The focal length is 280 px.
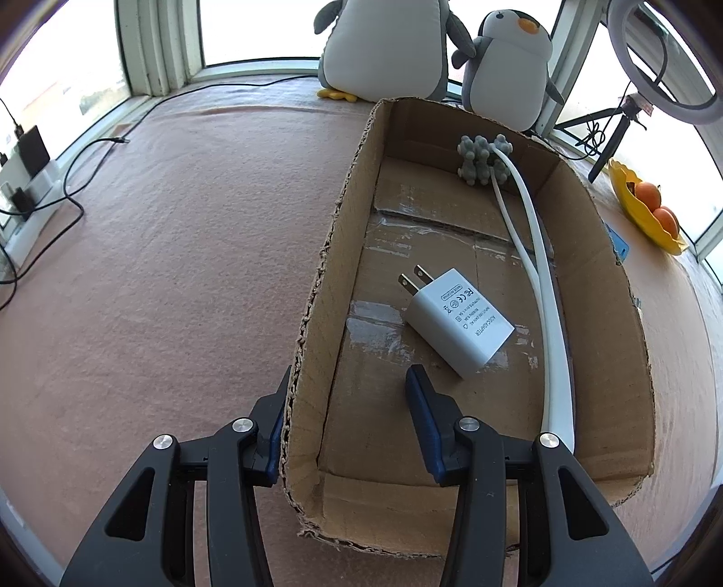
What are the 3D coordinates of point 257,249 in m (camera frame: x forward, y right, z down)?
(0.167, -0.063, -0.033)

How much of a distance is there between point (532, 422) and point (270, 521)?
0.147 metres

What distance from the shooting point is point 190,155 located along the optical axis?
218 millimetres

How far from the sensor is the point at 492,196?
0.697 ft

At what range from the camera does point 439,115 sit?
184 mm

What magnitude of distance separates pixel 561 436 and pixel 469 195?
0.621 feet

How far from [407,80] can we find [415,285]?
30.0 cm

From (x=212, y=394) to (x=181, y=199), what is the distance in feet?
0.531

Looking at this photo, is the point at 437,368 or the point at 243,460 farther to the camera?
the point at 437,368

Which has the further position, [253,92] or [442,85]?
[253,92]

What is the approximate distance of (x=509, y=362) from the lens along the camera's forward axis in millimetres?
142

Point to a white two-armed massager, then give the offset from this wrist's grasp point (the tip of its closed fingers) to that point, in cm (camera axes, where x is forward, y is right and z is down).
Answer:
(554, 316), offset (-0.3, 11.0, -2.6)

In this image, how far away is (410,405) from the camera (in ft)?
0.374

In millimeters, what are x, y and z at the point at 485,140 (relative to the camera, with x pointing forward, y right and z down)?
(176, 101, -126)

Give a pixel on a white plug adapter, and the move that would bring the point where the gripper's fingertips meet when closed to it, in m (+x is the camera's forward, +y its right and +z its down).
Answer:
[461,323], offset (-0.009, 0.048, -0.024)

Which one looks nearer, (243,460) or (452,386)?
(243,460)

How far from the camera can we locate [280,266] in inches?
6.40

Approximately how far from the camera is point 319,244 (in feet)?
0.570

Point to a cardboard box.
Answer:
(601, 289)

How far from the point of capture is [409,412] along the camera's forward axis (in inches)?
4.87
